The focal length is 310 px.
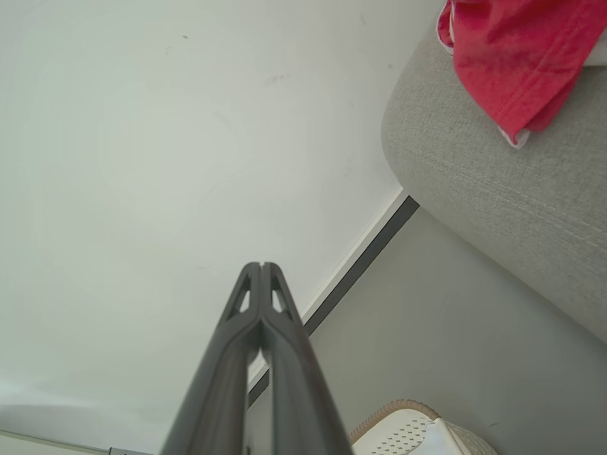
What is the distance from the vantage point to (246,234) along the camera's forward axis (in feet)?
2.275

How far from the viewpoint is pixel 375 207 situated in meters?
0.737

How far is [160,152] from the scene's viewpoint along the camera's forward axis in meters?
0.575

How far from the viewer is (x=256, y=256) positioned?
2.342ft

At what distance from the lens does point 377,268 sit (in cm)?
78.7

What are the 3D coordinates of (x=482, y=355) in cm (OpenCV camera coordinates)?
(28.2, 20.3, 50.1)

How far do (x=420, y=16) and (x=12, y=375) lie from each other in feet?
4.258

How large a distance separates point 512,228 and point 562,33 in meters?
0.120

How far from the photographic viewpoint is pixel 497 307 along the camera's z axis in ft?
1.701

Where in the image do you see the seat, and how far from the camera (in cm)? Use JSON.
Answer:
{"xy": [544, 190], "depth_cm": 20.0}

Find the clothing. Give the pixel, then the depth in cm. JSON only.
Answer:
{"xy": [518, 57], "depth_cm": 17.6}

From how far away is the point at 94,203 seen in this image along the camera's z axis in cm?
58.8

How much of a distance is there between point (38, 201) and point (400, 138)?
2.199 feet

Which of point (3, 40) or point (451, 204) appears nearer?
point (451, 204)

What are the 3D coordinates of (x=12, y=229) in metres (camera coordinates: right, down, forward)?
(-0.608, 0.001, 0.567)

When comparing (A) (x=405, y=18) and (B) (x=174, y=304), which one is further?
(B) (x=174, y=304)

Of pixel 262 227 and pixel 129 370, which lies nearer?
pixel 262 227

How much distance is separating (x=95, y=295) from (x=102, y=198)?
10.27 inches

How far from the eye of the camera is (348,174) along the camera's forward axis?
68.5cm
